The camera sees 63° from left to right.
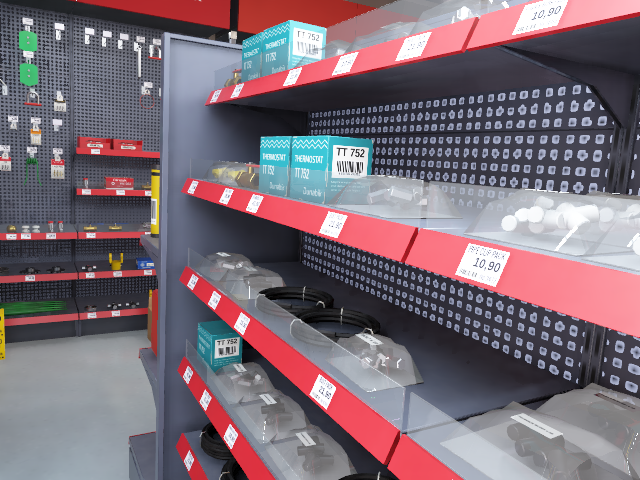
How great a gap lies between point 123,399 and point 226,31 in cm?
264.3

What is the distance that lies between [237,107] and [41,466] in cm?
167.2

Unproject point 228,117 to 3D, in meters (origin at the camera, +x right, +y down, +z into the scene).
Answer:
(-0.264, -0.354, 1.514)

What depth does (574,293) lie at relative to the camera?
1.360 feet

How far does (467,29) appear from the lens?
59.6 centimetres

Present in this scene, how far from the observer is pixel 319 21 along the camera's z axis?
154.77 inches

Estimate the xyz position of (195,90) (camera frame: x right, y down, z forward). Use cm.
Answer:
(-34.6, -41.5, 145.7)

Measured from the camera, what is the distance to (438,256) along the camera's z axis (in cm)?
55.2

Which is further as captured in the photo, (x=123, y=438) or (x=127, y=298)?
(x=127, y=298)

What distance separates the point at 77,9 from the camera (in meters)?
3.442

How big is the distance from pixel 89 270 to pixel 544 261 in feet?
11.660

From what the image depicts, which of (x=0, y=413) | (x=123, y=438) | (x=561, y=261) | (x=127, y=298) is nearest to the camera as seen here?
(x=561, y=261)

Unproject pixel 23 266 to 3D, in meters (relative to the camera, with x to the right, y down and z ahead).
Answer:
(-2.017, 0.180, 3.567)

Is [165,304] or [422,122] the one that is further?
[165,304]

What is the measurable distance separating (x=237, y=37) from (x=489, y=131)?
3.417 metres

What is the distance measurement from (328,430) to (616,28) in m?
0.946

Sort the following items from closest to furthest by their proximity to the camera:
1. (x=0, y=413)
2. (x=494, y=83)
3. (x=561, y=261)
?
1. (x=561, y=261)
2. (x=494, y=83)
3. (x=0, y=413)

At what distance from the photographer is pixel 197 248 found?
1.532m

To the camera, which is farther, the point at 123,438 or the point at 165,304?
the point at 123,438

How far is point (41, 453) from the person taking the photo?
7.208 feet

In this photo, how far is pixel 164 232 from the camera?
1.462m

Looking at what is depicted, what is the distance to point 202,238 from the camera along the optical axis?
60.41 inches

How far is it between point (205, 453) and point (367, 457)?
60.3cm
